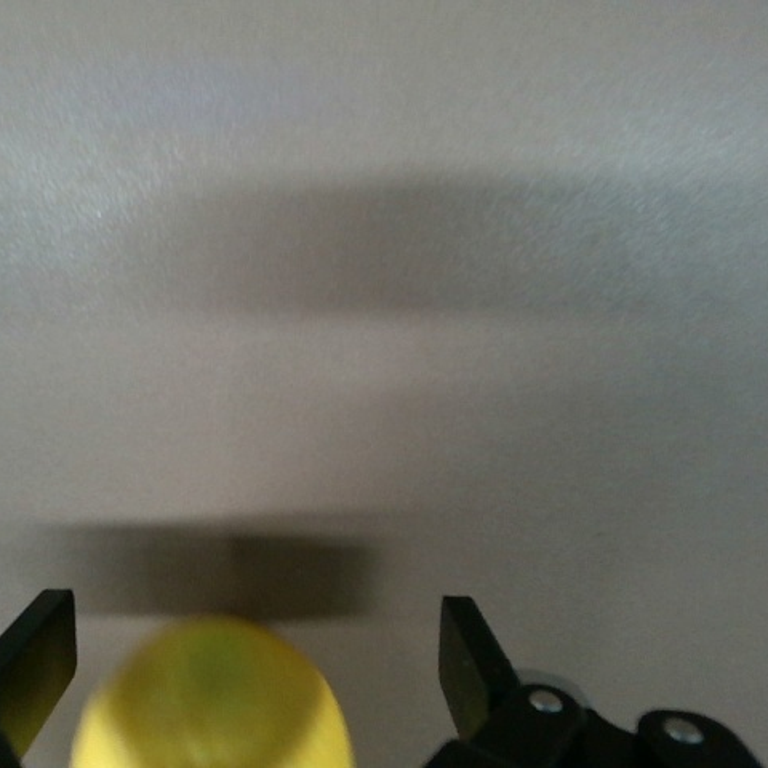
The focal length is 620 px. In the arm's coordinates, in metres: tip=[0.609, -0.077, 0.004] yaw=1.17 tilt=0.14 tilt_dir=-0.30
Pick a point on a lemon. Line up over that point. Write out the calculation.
Lemon: at (210, 706)
Going straight down, the gripper lands at: (258, 625)
Gap right in the picture ≈ -0.008 m
Gap up in the picture ≈ 0.004 m
Picture right, in the arm's axes = (cos(yaw), sin(yaw)) = (cos(1.17), sin(1.17)) = (0.390, 0.921)
Picture up, in the arm's axes = (-sin(yaw), cos(yaw)) = (-0.921, 0.390)
Move = gap right × picture right + gap up × picture up = -0.008 × (0.390, 0.921) + 0.004 × (-0.921, 0.390) = (-0.007, -0.006) m
Goal = tip + move = (0.609, -0.077) + (-0.007, -0.006) = (0.602, -0.083) m
Length of the move = √((-0.007)² + (-0.006)²) = 0.009 m
Lined up before moving (within 0.02 m)? 0.009 < 0.02, so yes
